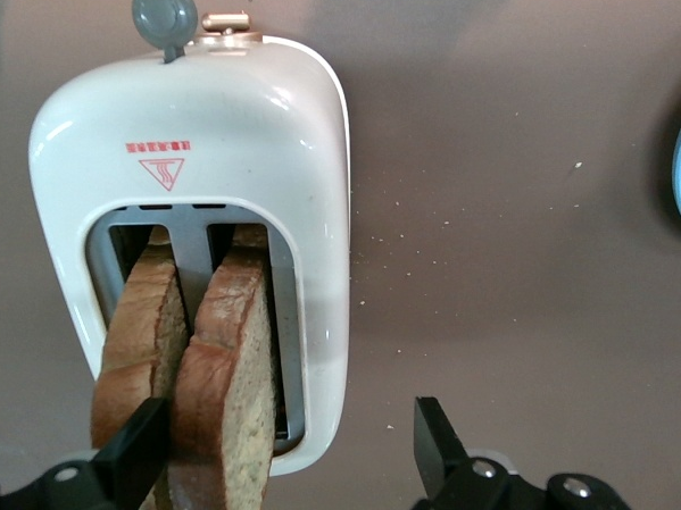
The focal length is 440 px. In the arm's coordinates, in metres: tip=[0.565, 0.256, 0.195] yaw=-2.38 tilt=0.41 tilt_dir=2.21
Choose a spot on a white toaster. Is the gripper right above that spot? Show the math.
White toaster: at (212, 140)
Spot straight below the gripper: (302, 338)
Error right in the picture ≈ -0.030 m
Error up in the picture ≈ 0.091 m
Picture right, in the arm's axes = (cos(yaw), sin(yaw)) = (cos(-2.38), sin(-2.38)) = (-0.724, -0.690)
Picture up, in the arm's axes = (-sin(yaw), cos(yaw)) = (0.690, -0.724)
Move = error right · picture right + error up · picture up = -0.030 · (-0.724, -0.690) + 0.091 · (0.690, -0.724) = (0.085, -0.045) m
Target = tip + move = (0.565, 0.256) + (0.085, -0.045) = (0.650, 0.211) m
Length of the move = √(0.085² + (-0.045)²) = 0.096 m
Lined up (within 0.02 m)? 0.096 ≥ 0.02, so no
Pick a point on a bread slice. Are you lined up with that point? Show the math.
Bread slice: at (222, 416)
Spot straight below the gripper: (302, 338)
Error right in the picture ≈ -0.021 m
Error up in the picture ≈ 0.016 m (as if seen from straight overhead; perspective puts the point's pixel below the landing spot)
Picture right, in the arm's axes = (cos(yaw), sin(yaw)) = (cos(-2.38), sin(-2.38)) = (-0.724, -0.690)
Picture up, in the arm's axes = (-sin(yaw), cos(yaw)) = (0.690, -0.724)
Move = error right · picture right + error up · picture up = -0.021 · (-0.724, -0.690) + 0.016 · (0.690, -0.724) = (0.026, 0.003) m
Target = tip + move = (0.565, 0.256) + (0.026, 0.003) = (0.591, 0.259) m
Length of the move = √(0.026² + 0.003²) = 0.026 m
Lined up (within 0.02 m)? 0.026 ≥ 0.02, so no
